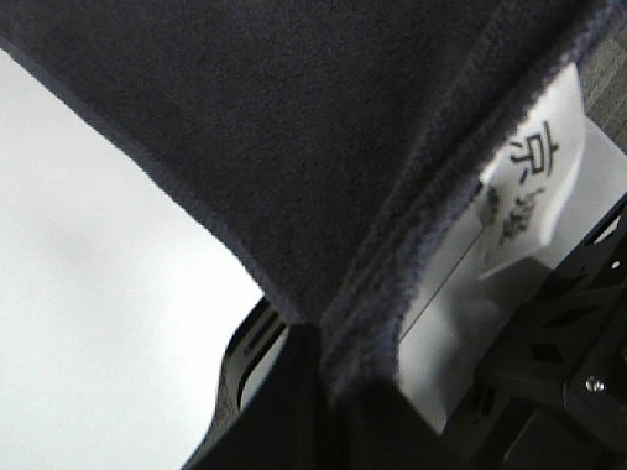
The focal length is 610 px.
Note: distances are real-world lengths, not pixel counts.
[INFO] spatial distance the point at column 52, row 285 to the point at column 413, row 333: 34 cm
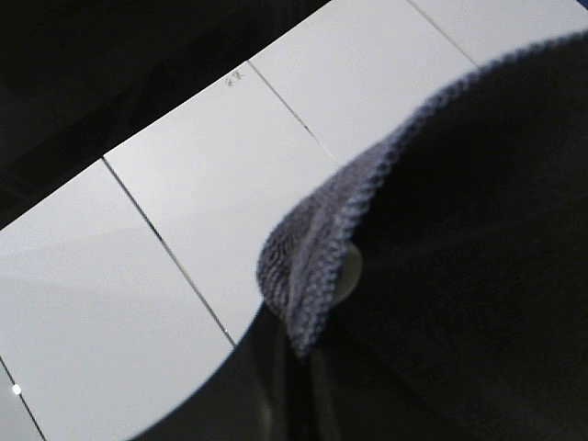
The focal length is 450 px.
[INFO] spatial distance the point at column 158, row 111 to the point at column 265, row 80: 190 cm
